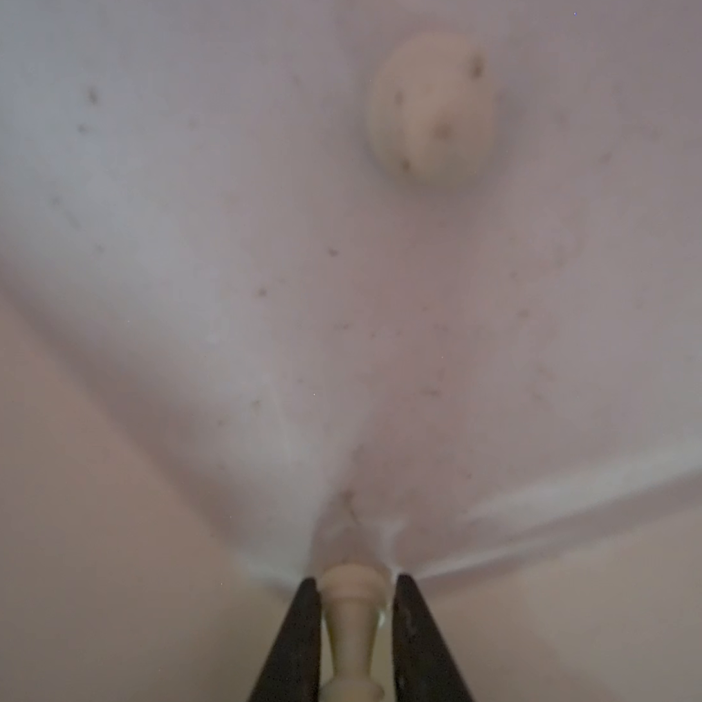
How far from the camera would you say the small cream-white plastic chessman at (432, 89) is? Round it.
It's roughly 5 cm from the lens.
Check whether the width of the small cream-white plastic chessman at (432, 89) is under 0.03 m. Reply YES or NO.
YES
